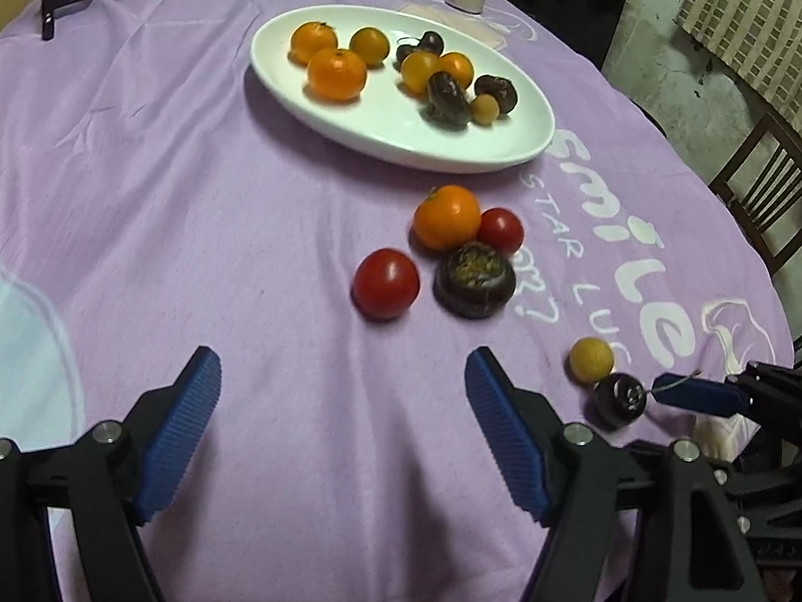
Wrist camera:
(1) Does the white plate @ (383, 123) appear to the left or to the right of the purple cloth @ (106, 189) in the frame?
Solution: right
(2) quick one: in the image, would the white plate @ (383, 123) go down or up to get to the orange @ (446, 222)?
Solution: down
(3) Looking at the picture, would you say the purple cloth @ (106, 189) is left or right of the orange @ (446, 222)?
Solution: left
